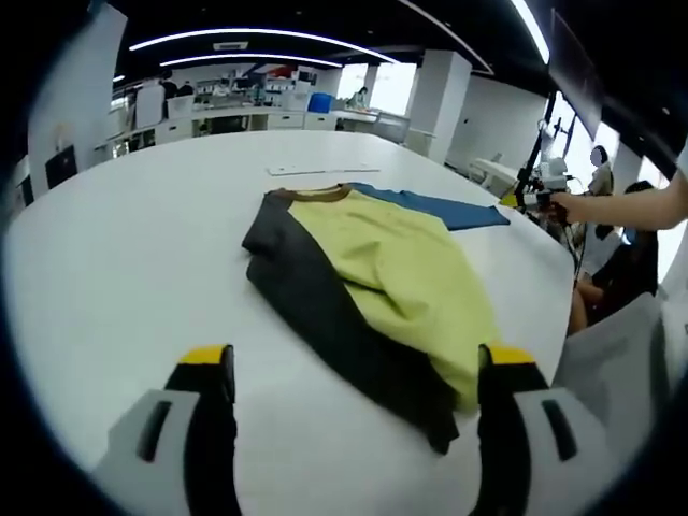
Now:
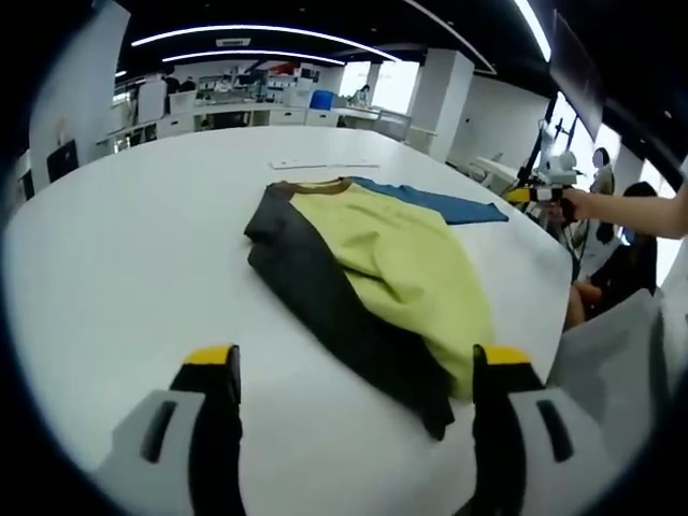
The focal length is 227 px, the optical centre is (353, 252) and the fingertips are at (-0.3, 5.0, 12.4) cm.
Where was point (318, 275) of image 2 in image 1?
[318, 289]
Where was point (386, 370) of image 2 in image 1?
[390, 387]
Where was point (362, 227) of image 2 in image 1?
[363, 236]
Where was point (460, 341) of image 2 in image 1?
[466, 356]
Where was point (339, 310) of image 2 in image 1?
[339, 323]
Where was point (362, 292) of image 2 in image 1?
[364, 307]
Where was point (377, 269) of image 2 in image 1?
[379, 281]
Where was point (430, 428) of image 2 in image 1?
[434, 444]
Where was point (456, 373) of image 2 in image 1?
[461, 389]
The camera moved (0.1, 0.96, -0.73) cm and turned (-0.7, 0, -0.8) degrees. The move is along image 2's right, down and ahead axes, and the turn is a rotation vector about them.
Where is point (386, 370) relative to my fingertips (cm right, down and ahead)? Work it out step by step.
Same point in image 1: (390, 387)
Lens distortion: too large to triangulate
Depth ~ 15.6 cm
Right of the camera ~ 2.5 cm
Down from the camera ~ 9.0 cm
Offset = (right, down, depth) - fingertips = (2.5, 9.0, 15.6) - (-0.3, 5.0, 12.4) = (2.8, 4.0, 3.2) cm
Would closing now pinch that exact spot? no
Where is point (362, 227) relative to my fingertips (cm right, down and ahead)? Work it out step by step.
Same point in image 1: (363, 236)
Lens distortion: small
Without the rotation = (363, 236) rotated by (0.7, 0, 0.8) degrees = (363, 233)
Parallax in y = 233 - 227 = 6 px, too small to triangulate
Depth ~ 30.6 cm
Right of the camera = (x - centre x) * depth / focal length = (362 - 353) * 30.6 / 227 = 1.2 cm
Down from the camera = (y - centre y) * depth / focal length = (227 - 252) * 30.6 / 227 = -3.4 cm
Offset = (right, down, depth) - fingertips = (1.2, -3.4, 30.6) - (-0.3, 5.0, 12.4) = (1.5, -8.4, 18.2) cm
Would closing now pinch that exact spot? no
